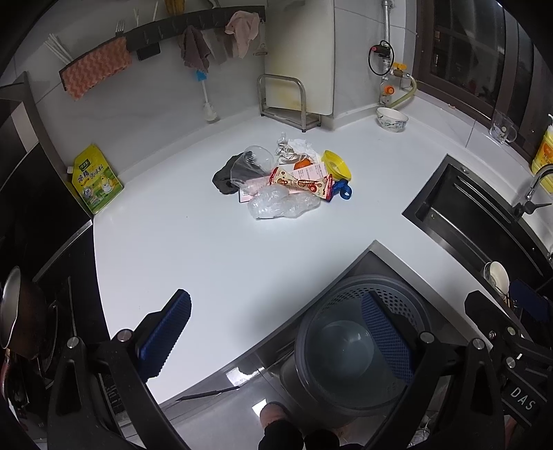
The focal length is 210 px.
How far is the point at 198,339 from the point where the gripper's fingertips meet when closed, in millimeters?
209

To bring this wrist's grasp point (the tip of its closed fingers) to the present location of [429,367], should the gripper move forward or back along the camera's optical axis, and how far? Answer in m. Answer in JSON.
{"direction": "back", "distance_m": 0.082}

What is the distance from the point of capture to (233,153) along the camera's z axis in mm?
544

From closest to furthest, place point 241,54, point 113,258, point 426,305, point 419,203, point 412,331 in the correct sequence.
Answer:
1. point 412,331
2. point 426,305
3. point 113,258
4. point 419,203
5. point 241,54

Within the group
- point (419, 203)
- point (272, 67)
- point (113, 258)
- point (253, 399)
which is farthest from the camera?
point (253, 399)

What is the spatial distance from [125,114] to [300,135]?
51.9 cm

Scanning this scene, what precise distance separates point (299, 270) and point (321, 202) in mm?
153

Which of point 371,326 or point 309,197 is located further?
point 309,197

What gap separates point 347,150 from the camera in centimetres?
51.9

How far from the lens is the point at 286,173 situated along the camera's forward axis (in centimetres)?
39.9

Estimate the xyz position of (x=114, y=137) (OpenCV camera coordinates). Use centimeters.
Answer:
(-45.4, -26.5, 42.0)

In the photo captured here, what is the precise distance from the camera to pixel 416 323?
1.087ft

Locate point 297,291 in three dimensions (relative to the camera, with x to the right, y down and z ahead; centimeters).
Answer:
(3.0, 8.6, 30.0)

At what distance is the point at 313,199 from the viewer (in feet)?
1.30

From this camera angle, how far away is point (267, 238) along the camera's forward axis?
362 mm

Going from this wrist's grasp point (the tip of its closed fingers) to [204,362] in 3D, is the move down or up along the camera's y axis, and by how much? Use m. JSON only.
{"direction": "down", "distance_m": 0.145}

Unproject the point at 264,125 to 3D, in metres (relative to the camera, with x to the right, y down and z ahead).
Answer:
(-0.040, -0.357, 0.644)

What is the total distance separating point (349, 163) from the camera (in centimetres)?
47.9

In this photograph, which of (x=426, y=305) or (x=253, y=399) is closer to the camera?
(x=426, y=305)

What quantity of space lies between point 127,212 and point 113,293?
0.22 metres

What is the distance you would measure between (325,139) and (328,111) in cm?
9.0

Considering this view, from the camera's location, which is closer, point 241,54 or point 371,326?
point 371,326

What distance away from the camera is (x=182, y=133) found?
563 millimetres

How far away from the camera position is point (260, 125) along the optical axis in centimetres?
64.2

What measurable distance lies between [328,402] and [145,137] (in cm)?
75.8

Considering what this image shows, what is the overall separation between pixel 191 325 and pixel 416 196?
515 millimetres

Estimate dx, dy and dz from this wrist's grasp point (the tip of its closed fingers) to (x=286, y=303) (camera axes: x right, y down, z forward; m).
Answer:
(0.015, 0.067, 0.159)
